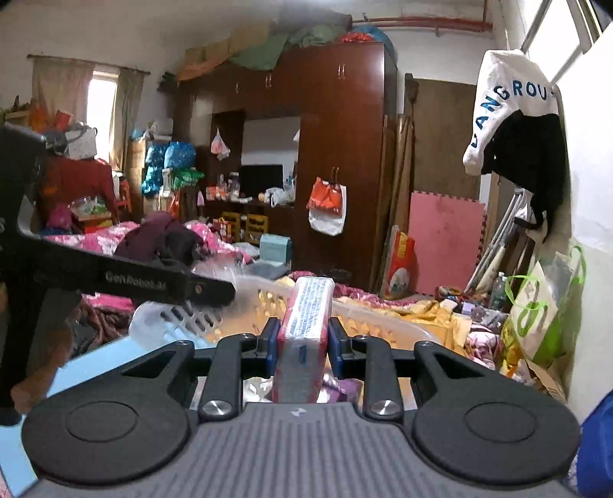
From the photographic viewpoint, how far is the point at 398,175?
242.8cm

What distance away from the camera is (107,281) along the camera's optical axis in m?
0.115

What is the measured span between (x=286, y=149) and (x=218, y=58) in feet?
4.809

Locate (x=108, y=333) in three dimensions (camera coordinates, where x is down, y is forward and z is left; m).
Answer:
(0.260, 0.776, 0.656)

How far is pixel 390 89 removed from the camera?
2.190 m

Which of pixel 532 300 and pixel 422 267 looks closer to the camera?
pixel 532 300

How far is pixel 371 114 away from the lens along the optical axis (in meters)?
2.114

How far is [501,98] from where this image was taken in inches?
30.03

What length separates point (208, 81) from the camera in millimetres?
2808

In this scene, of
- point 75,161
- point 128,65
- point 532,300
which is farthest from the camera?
point 128,65

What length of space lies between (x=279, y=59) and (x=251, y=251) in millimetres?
1931

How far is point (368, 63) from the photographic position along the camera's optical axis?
200.1cm

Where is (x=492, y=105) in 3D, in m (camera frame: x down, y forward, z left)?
(-0.563, 0.785, -0.708)

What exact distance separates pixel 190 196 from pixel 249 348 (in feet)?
10.450

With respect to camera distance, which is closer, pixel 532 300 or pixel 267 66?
pixel 532 300

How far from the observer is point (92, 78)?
228.3 centimetres

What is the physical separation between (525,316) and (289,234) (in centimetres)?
220.0

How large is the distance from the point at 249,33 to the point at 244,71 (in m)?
0.522

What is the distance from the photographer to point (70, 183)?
2.104 metres

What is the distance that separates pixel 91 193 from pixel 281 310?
307.2cm

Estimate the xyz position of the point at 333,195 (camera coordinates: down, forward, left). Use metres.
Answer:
(-0.503, 2.357, -0.253)

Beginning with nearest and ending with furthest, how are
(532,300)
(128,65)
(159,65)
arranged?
(532,300) < (128,65) < (159,65)

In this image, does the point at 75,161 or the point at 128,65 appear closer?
the point at 75,161
